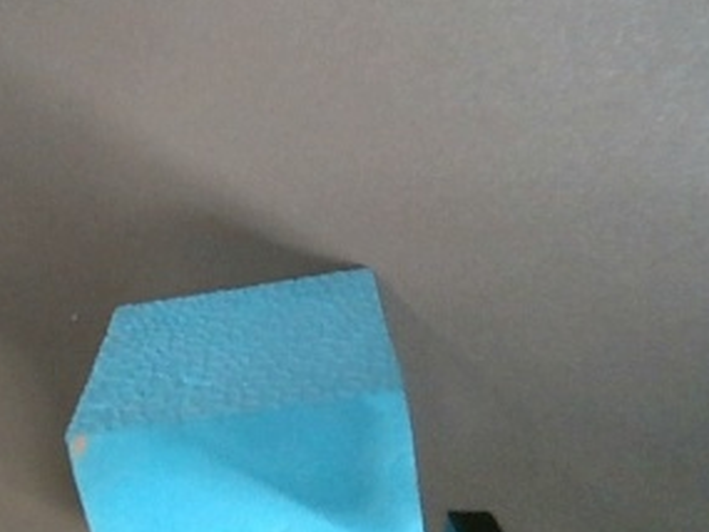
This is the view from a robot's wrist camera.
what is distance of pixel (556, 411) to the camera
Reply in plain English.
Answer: The depth is 9.1 inches.
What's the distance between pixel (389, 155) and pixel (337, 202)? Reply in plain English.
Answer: Roughly 0.6 inches.
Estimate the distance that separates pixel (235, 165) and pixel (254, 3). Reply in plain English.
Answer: ~1.4 inches
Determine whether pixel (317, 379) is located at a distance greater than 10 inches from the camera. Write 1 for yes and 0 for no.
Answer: 0
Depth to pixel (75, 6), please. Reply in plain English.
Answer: I'd estimate 7.6 inches.
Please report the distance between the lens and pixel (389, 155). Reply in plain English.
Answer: It's 8.2 inches away.
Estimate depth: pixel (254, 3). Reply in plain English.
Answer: 7.7 inches.
